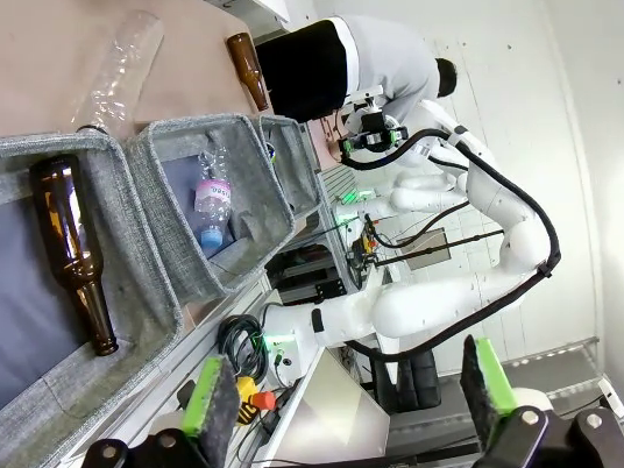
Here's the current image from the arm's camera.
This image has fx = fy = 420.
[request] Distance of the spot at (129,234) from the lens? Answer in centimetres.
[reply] 40.5 cm.
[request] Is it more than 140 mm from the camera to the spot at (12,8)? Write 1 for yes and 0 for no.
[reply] 1
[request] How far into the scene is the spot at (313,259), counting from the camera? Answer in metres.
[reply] 2.317 m.
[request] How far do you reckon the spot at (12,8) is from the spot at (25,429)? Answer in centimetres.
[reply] 42.8 cm.
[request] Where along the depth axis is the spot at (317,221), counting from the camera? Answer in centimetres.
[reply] 201.6 cm.
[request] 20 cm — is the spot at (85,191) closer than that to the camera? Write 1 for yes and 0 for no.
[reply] 0
